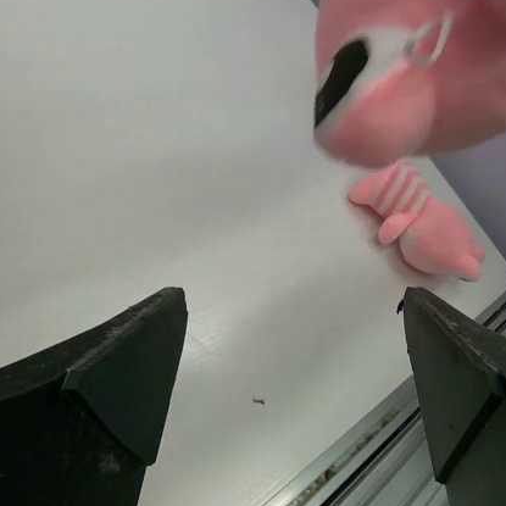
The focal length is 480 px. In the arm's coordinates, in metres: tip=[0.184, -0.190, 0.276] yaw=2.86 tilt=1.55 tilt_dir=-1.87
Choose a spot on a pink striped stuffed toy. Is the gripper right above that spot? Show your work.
Pink striped stuffed toy: at (433, 72)
Spot straight below the gripper: (108, 468)
Error right in the picture: about 0.007 m
Error up in the picture: about 0.040 m
Picture right, in the arm's axes = (cos(yaw), sin(yaw)) = (cos(2.86), sin(2.86)) = (-0.961, 0.278)
Picture up, in the arm's axes = (-sin(yaw), cos(yaw)) = (-0.278, -0.961)
Move = error right * picture right + error up * picture up = 0.007 * (-0.961, 0.278) + 0.040 * (-0.278, -0.961) = (-0.018, -0.036) m
Target = tip + move = (0.184, -0.190) + (-0.018, -0.036) = (0.166, -0.226) m
Distance to move = sqrt((-0.018)^2 + (-0.036)^2) = 0.040 m
Lined up (within 0.02 m)? 0.040 >= 0.02, so no
